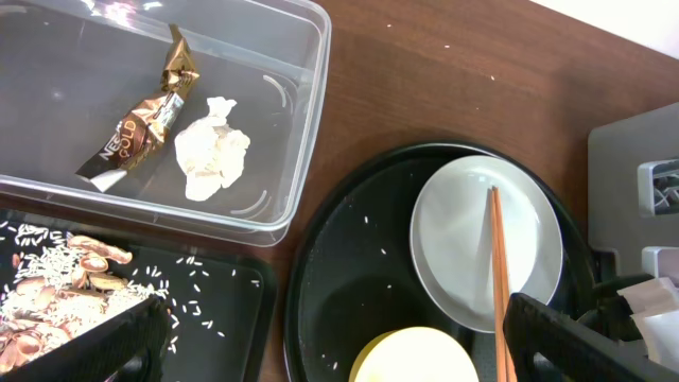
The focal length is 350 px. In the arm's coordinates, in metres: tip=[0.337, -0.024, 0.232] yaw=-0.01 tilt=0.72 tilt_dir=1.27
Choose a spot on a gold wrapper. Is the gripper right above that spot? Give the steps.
Gold wrapper: pixel (144, 125)
Going straight down, the gripper lands at: (275, 284)
Offset right in the picture ≈ -0.120 m
Offset up in the picture ≈ 0.132 m
Picture right, in the arm's axes = (cos(yaw), sin(yaw)) = (cos(-0.01), sin(-0.01)) = (1.000, -0.010)
Picture up, in the arm's axes = (-sin(yaw), cos(yaw)) = (0.010, 1.000)
Move = offset right · picture right + offset up · picture up = -0.120 · (1.000, -0.010) + 0.132 · (0.010, 1.000) = (-0.119, 0.133) m
Target = tip + move = (0.337, -0.024) + (-0.119, 0.133) = (0.218, 0.109) m
Distance to move = √((-0.119)² + 0.133²) = 0.178 m
Lined up (within 0.02 m)? 0.178 ≥ 0.02, so no
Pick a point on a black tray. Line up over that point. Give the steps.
Black tray: pixel (357, 295)
Going straight down, the gripper lands at: (275, 284)
Offset right in the picture ≈ 0.079 m
Offset up in the picture ≈ -0.011 m
Picture right, in the arm's axes = (cos(yaw), sin(yaw)) = (cos(-0.01), sin(-0.01)) = (1.000, -0.010)
Picture up, in the arm's axes = (-sin(yaw), cos(yaw)) = (0.010, 1.000)
Move = offset right · picture right + offset up · picture up = 0.079 · (1.000, -0.010) + (-0.011) · (0.010, 1.000) = (0.079, -0.012) m
Target = tip + move = (0.337, -0.024) + (0.079, -0.012) = (0.416, -0.036) m
Distance to move = √(0.079² + (-0.012)²) = 0.080 m
Lined up to begin with (within 0.02 m)? 0.080 ≥ 0.02, so no
